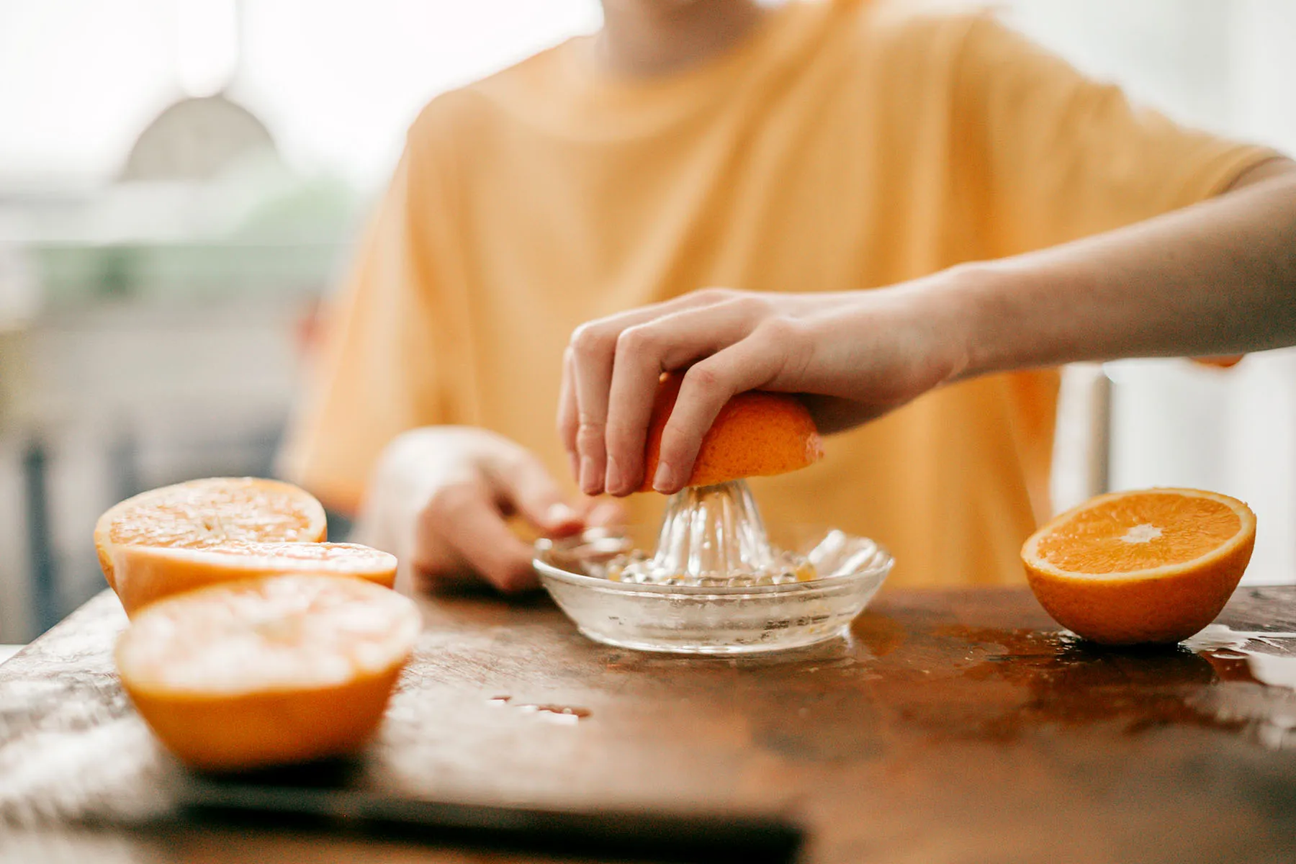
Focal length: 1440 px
Q1. Of the juicer bowl and the cut orange half located at (268,667), which sits deeper in the scene?
A1. The juicer bowl, by depth.

Q2. Calculate the distance from the juicer bowl located at (711,604) to the cut orange half located at (268,667).
A2. ~16.0 centimetres

Q3. length the cut orange half located at (268,667) please
A3. About 8.2 centimetres, I think.

